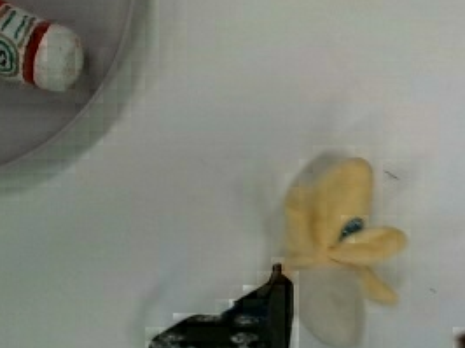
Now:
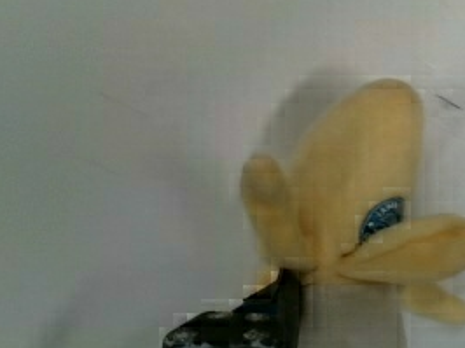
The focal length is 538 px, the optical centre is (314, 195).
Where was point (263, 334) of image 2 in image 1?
on the gripper
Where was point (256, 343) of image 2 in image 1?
on the gripper
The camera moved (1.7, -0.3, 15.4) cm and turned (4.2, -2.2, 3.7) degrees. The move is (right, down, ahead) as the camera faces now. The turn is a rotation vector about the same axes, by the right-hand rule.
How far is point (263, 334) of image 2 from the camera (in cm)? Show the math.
In image 1: it moves with the camera, so can't triangulate
Depth by eye ≈ 11.8 cm
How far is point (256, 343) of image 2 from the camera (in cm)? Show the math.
In image 1: it moves with the camera, so can't triangulate
Depth by eye ≈ 11.4 cm
